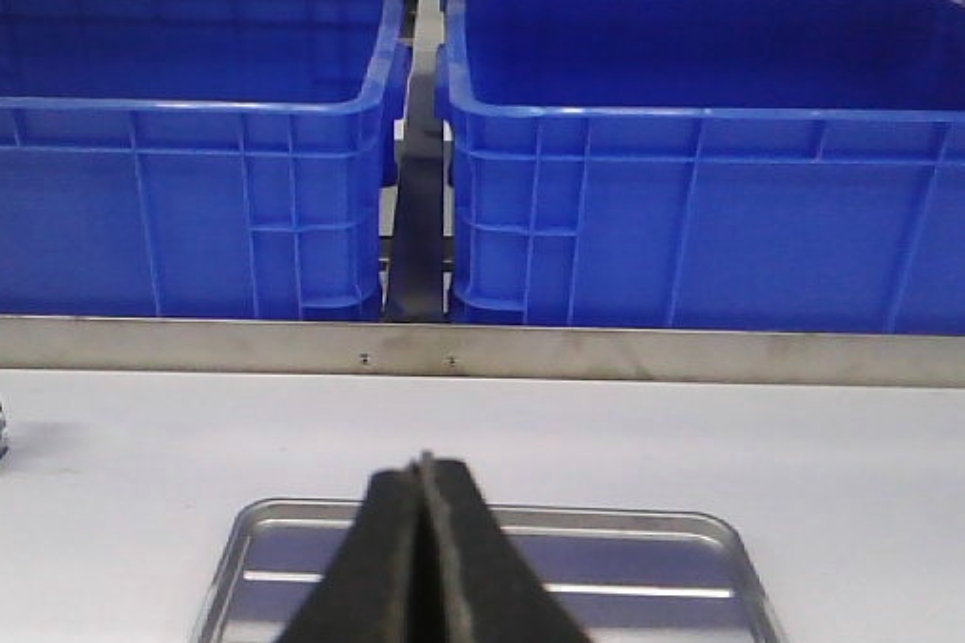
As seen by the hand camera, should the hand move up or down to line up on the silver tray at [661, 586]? Down.
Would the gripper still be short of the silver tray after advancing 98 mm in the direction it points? Yes.
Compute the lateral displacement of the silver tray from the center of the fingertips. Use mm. 108 mm right.
